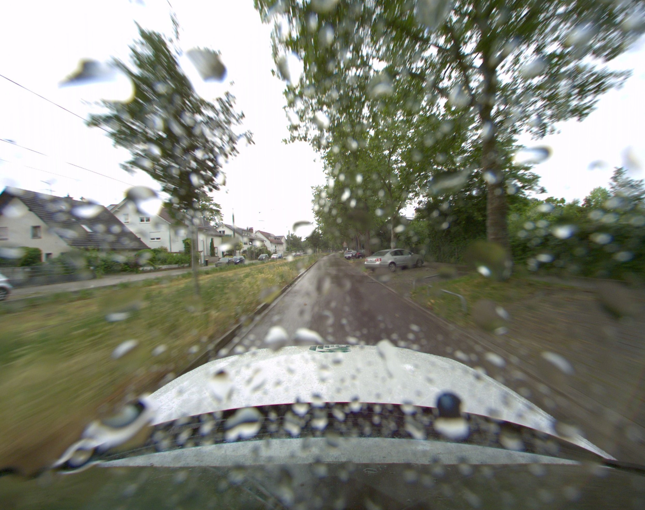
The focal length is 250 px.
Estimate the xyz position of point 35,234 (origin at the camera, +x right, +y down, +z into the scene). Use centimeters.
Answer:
(-2906, -210, 2573)

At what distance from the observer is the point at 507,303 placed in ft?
19.9

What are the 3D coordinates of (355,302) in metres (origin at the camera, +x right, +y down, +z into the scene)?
(0.98, 1.40, 7.46)

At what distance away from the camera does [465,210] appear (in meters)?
15.6

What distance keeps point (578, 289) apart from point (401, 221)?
103 feet

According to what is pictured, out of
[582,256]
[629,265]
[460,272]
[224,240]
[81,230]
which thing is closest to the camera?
[629,265]

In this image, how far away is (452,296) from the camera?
269 inches

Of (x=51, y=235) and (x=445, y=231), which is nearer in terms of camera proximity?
(x=445, y=231)

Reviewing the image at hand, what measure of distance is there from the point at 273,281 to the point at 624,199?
1003 inches

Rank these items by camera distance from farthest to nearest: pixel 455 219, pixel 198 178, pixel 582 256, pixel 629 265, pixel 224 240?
pixel 224 240, pixel 455 219, pixel 582 256, pixel 629 265, pixel 198 178

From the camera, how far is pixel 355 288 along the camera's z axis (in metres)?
10.2

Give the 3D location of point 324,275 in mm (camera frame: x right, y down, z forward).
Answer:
(154, 1287, 16018)

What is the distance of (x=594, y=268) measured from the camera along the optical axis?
27.3 ft

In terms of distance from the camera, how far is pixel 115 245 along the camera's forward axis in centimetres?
2933

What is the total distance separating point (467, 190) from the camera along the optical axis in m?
16.6

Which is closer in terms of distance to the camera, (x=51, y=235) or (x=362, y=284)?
(x=362, y=284)

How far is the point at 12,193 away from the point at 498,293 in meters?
40.2

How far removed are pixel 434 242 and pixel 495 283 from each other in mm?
14922

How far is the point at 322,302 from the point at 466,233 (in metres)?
14.2

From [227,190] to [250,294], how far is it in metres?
2.84

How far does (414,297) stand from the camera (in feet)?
25.1

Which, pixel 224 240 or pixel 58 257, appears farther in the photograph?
pixel 224 240

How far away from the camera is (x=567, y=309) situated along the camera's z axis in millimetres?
5129
